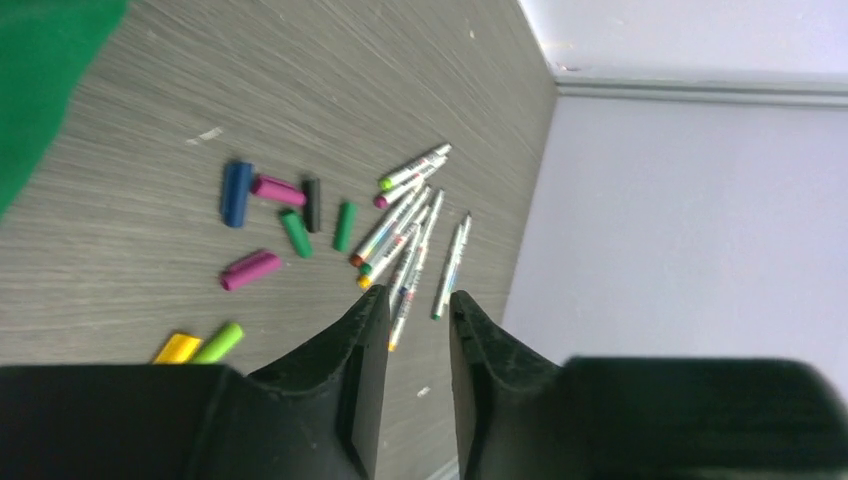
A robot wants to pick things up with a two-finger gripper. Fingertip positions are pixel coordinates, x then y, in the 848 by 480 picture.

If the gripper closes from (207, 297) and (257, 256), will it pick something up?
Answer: No

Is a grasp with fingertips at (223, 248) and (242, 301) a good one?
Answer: Yes

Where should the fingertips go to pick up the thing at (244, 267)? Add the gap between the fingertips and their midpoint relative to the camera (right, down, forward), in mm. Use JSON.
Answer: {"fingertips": [[241, 247], [252, 288]], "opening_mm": 33, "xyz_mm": [-120, 18, 294]}

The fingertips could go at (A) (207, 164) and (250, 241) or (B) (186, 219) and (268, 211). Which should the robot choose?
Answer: B

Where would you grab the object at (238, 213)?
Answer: [[222, 260], [246, 126]]

